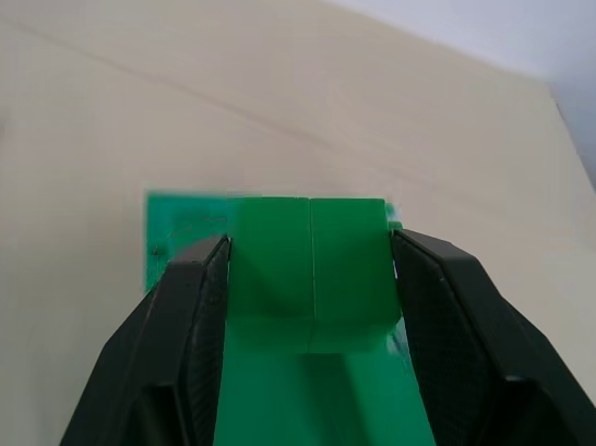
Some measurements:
Ignore everything else; how wide is the green block seen at <356, 302> (centimeters)? No need to be exact.
Looks like 2 cm.

distance from camera to the green block seen at <356, 302> (centimeters)? No need to be exact.
Looks like 10 cm.

What size is the green block seen at <356, 302> along its longest edge (centimeters)? No need to be exact.
That's around 4 cm.

